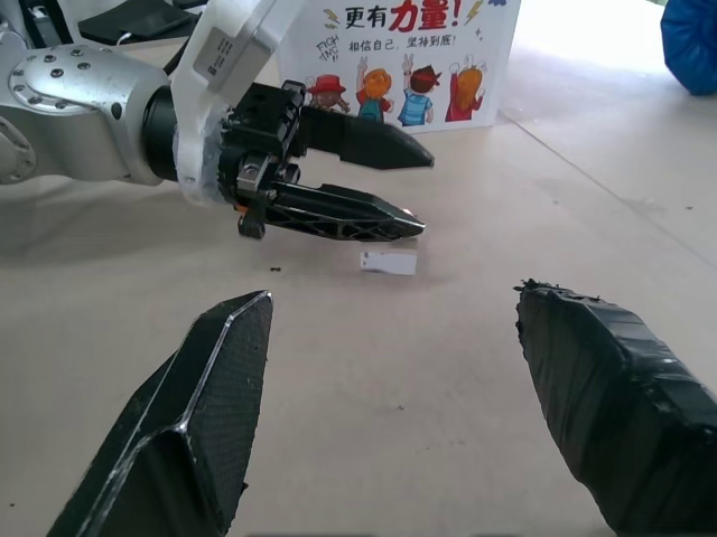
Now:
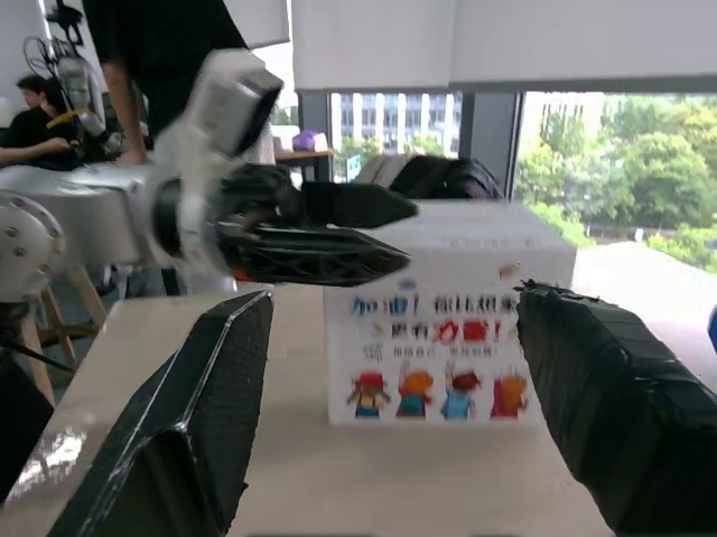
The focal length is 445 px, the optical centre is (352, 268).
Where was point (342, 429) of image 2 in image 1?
hidden
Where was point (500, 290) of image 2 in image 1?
out of view
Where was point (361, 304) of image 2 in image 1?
out of view
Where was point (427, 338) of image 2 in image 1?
[384, 25]
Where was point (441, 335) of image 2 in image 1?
[399, 20]
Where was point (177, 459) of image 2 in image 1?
on the gripper
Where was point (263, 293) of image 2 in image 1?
on the gripper
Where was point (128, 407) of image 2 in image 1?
on the gripper
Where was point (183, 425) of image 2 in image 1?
on the gripper
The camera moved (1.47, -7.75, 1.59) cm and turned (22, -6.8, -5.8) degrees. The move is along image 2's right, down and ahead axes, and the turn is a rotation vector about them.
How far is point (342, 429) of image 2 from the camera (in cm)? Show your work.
Match in image 1: hidden, so can't triangulate
Depth by eye ≈ 30.1 cm
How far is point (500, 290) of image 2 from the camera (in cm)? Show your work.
Match in image 1: out of view, so can't triangulate
Depth by eye ≈ 26.3 cm
